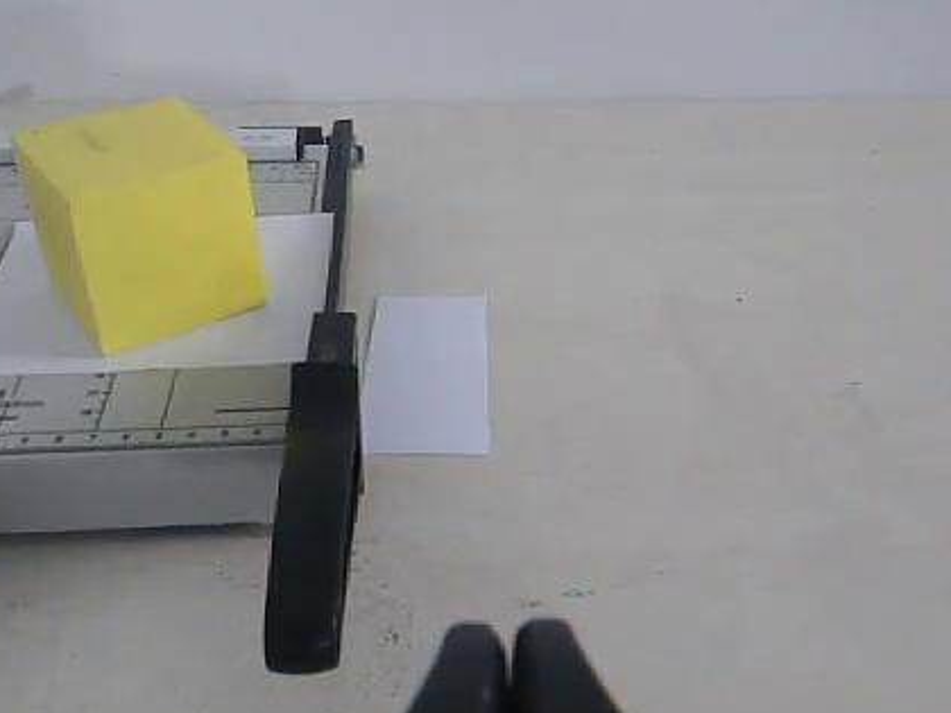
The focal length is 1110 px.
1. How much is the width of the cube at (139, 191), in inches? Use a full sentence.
The estimated width of the cube at (139, 191) is 3.1 inches.
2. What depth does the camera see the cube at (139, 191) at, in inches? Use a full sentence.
The camera sees the cube at (139, 191) at a depth of 14.2 inches.
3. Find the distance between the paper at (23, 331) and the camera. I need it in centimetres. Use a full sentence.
The depth of the paper at (23, 331) is 39.8 centimetres.
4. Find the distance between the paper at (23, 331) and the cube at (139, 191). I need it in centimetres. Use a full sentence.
Measured point to point, the paper at (23, 331) and the cube at (139, 191) are 7.8 centimetres apart.
